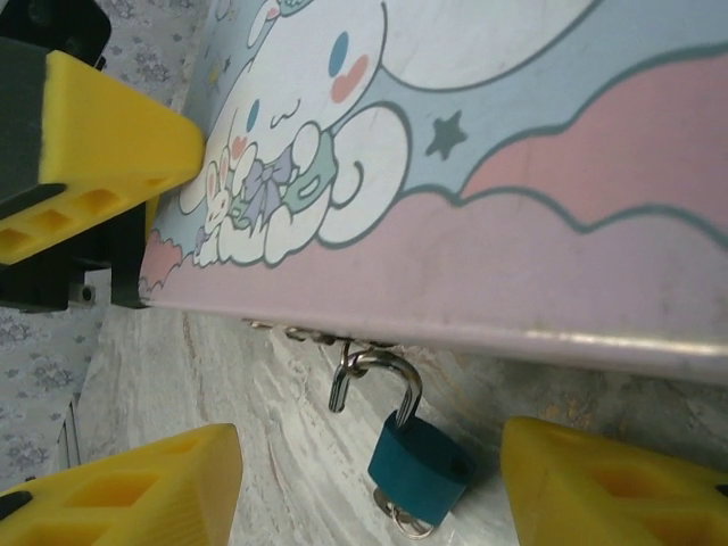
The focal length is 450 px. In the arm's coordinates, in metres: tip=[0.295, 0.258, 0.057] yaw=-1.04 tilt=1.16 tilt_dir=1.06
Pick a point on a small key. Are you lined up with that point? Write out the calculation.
Small key: pixel (399, 522)
Spot straight below the gripper: (469, 449)
Offset right in the image ≈ -0.034 m
Offset up in the image ≈ -0.017 m
Image right, in the arm's axes = (cos(yaw), sin(yaw)) = (cos(-1.04), sin(-1.04)) = (0.506, -0.862)
Image up, in the arm's axes = (-sin(yaw), cos(yaw)) = (0.862, 0.506)
Move = offset right × image right + offset up × image up = -0.034 × (0.506, -0.862) + (-0.017) × (0.862, 0.506) = (-0.032, 0.021) m
Target = tip + move = (0.295, 0.258) + (-0.032, 0.021) = (0.263, 0.279) m
Length of the move = √((-0.032)² + 0.021²) = 0.038 m
Lined up (within 0.02 m)? 0.038 ≥ 0.02, so no
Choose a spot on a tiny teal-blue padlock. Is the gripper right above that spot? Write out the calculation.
Tiny teal-blue padlock: pixel (419, 465)
Spot straight below the gripper: (469, 449)
Offset right in the image ≈ -0.006 m
Offset up in the image ≈ -0.004 m
Image right, in the arm's axes = (cos(yaw), sin(yaw)) = (cos(-1.04), sin(-1.04)) = (0.506, -0.862)
Image up, in the arm's axes = (-sin(yaw), cos(yaw)) = (0.862, 0.506)
Move = offset right × image right + offset up × image up = -0.006 × (0.506, -0.862) + (-0.004) × (0.862, 0.506) = (-0.006, 0.003) m
Target = tip + move = (0.295, 0.258) + (-0.006, 0.003) = (0.289, 0.261) m
Length of the move = √((-0.006)² + 0.003²) = 0.007 m
Lined up (within 0.02 m)? 0.007 < 0.02, so yes
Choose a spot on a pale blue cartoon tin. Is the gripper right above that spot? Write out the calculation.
Pale blue cartoon tin: pixel (546, 172)
Spot straight below the gripper: (469, 449)
Offset right in the image ≈ 0.062 m
Offset up in the image ≈ 0.015 m
Image right, in the arm's axes = (cos(yaw), sin(yaw)) = (cos(-1.04), sin(-1.04)) = (0.506, -0.862)
Image up, in the arm's axes = (-sin(yaw), cos(yaw)) = (0.862, 0.506)
Move = offset right × image right + offset up × image up = 0.062 × (0.506, -0.862) + 0.015 × (0.862, 0.506) = (0.044, -0.046) m
Target = tip + move = (0.295, 0.258) + (0.044, -0.046) = (0.339, 0.212) m
Length of the move = √(0.044² + (-0.046)²) = 0.064 m
Lined up (within 0.02 m)? 0.064 ≥ 0.02, so no
